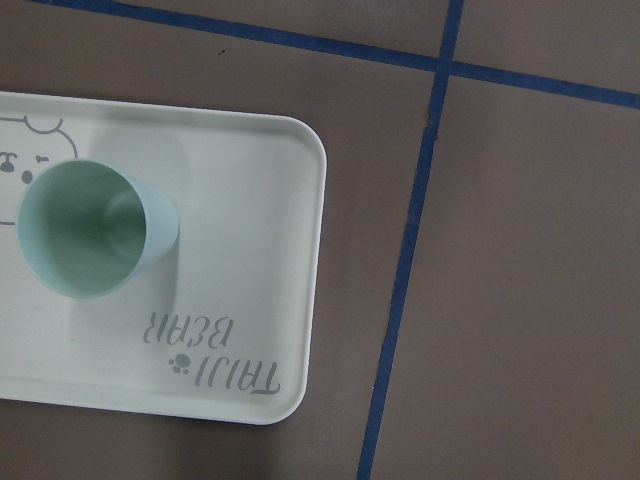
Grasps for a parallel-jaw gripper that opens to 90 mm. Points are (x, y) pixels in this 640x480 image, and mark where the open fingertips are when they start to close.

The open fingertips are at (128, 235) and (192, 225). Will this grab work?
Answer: Yes

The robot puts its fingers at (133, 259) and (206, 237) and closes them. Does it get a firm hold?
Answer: No

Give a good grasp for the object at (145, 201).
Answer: [[139, 221], [178, 216]]

